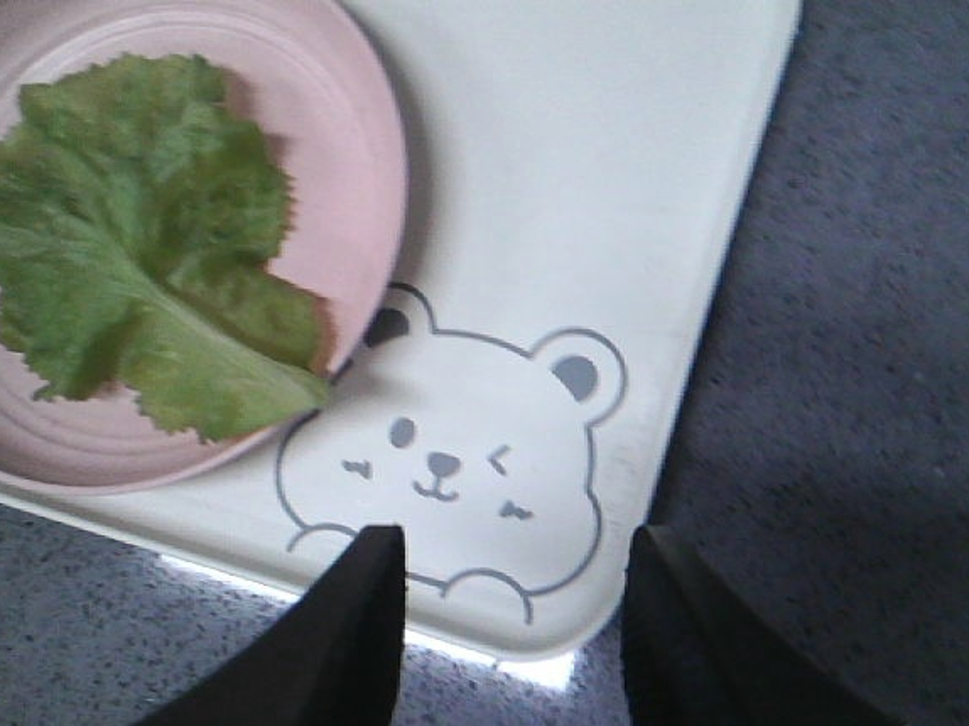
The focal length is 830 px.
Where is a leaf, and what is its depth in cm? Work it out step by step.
Position in the image: (135, 203)
Edges: (0, 294), (288, 216)
Size in pixels = √((288 − 0)² + (294 − 216)²) = 298 px
Physical size ≈ 10.4 cm
Depth = focal length × physical size ÷ size in pixels = 830 × 10.4 ÷ 298 = 29.0 cm
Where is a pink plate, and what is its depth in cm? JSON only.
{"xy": [308, 76], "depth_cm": 29.4}
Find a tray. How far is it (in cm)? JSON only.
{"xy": [584, 134], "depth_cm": 28.9}
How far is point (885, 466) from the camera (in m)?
0.26
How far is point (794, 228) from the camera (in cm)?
27.5
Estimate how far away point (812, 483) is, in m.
0.26
